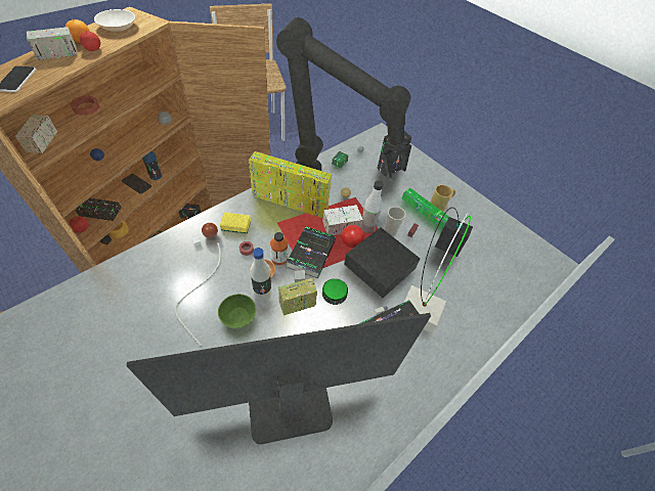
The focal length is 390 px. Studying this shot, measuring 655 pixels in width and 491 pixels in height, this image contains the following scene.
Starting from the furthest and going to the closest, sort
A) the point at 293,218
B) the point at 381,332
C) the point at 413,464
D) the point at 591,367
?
the point at 591,367
the point at 413,464
the point at 293,218
the point at 381,332

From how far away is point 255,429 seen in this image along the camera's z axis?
3.421ft

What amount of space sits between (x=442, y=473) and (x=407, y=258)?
114.2cm

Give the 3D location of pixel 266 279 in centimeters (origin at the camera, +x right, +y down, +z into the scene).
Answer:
(-18.6, 10.5, 119.7)

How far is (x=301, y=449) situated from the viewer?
1031 mm

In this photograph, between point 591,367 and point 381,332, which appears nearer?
point 381,332

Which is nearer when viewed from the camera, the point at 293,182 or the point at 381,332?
the point at 381,332

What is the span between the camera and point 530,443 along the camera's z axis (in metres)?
1.921

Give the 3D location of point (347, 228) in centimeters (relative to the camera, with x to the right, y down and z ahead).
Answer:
(7.1, -6.0, 140.1)

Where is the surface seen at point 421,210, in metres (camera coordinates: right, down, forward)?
(0.373, -0.141, 1.561)

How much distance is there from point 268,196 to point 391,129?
1.724ft

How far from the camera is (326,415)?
1.076m

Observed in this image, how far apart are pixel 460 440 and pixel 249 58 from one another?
2.083 metres

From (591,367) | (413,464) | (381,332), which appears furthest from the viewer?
(591,367)

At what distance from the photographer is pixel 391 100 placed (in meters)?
1.264

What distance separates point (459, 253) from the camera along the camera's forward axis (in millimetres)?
1434

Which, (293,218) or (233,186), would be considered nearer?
(293,218)

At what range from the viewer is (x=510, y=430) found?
6.402 ft

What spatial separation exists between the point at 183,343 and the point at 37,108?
1193 millimetres

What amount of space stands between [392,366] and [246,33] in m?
1.547

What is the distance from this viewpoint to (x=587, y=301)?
244.8cm

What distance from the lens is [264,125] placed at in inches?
83.81

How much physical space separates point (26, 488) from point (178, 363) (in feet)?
2.044
